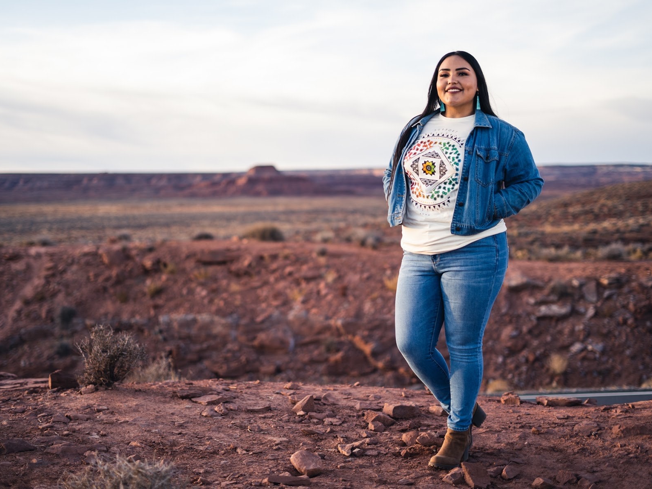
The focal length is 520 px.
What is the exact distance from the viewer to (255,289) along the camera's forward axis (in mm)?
12806

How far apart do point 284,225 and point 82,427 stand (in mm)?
31463

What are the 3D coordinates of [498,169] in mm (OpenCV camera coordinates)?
(923, -403, 2841)

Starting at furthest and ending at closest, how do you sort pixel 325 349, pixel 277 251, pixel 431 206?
pixel 277 251 → pixel 325 349 → pixel 431 206

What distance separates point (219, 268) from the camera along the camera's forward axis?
13.5m

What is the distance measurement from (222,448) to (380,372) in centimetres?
810

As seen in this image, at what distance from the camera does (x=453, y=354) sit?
2873mm

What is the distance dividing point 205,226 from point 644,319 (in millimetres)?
28728

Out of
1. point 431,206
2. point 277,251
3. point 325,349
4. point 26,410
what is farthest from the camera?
point 277,251

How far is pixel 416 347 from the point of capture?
2901 millimetres

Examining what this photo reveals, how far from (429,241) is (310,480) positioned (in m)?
1.40

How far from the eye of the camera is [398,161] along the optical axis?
3035 millimetres

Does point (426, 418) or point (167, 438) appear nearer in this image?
point (167, 438)

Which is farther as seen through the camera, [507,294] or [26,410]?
[507,294]

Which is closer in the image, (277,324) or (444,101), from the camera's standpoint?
(444,101)

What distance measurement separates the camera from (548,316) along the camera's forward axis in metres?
11.1

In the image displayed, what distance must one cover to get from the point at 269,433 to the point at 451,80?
249 centimetres

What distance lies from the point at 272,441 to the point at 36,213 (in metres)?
49.6

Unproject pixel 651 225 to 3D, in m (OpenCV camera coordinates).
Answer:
(12.09, -0.72, 19.84)

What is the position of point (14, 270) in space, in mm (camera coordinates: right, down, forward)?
(-8227, 686, 13589)

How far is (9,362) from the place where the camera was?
37.5 feet

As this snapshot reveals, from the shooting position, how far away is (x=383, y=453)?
3199 mm

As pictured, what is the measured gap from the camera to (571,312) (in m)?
11.1
